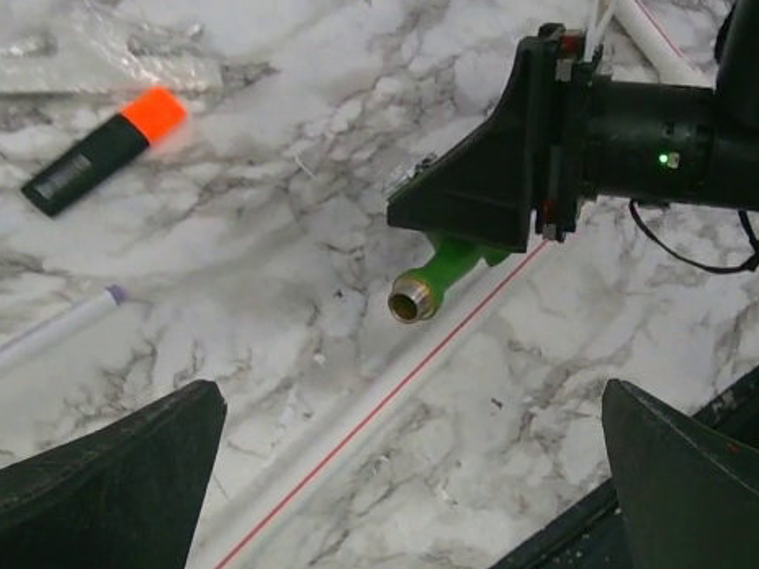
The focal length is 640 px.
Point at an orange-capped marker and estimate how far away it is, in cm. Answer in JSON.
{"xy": [152, 113], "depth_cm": 39.6}
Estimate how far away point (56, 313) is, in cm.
36.1
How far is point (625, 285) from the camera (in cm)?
54.0
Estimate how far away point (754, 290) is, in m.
0.61
